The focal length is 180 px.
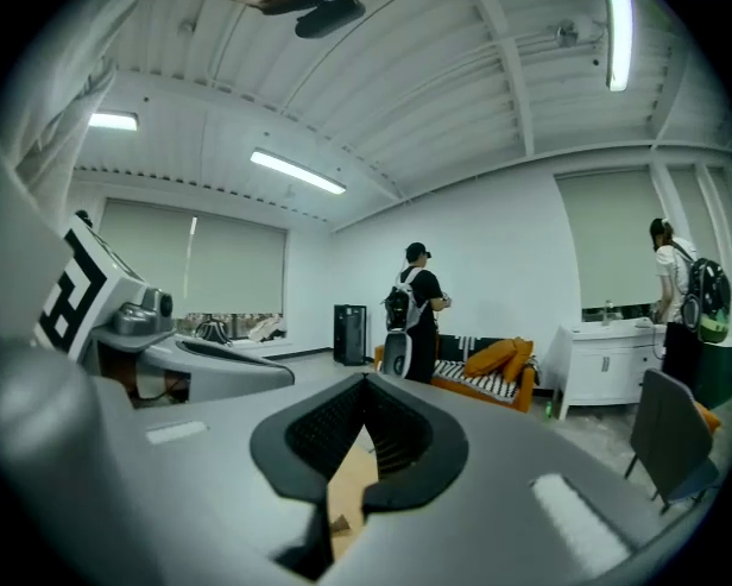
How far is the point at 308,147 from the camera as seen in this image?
1.664 meters

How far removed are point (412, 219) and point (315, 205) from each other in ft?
5.895

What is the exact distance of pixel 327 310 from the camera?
3814mm

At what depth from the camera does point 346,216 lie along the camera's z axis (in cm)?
345.2

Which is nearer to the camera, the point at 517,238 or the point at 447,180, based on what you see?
the point at 517,238

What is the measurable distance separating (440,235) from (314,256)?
2.500m

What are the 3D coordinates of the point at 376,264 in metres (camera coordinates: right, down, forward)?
(0.172, -0.484, 3.011)

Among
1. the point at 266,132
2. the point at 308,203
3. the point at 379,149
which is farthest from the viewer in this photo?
the point at 308,203

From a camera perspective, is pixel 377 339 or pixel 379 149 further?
pixel 377 339

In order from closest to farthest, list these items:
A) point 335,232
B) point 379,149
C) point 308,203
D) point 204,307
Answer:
point 379,149, point 204,307, point 308,203, point 335,232

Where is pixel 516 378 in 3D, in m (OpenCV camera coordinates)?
(1.227, 0.711, 1.144)

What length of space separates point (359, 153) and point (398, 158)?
49.2cm

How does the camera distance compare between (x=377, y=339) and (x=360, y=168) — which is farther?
(x=377, y=339)

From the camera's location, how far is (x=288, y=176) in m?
2.169

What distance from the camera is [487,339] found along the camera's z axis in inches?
69.84

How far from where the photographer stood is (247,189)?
2335mm

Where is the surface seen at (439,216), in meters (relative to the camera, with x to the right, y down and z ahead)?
(1.005, -1.040, 2.249)

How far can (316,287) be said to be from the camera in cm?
364.8

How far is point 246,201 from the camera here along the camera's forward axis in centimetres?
260.9

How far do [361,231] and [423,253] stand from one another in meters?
1.975

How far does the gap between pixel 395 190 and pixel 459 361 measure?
2.463m

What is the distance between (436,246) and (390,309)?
1.317 meters

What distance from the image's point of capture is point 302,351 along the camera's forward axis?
3.391 meters
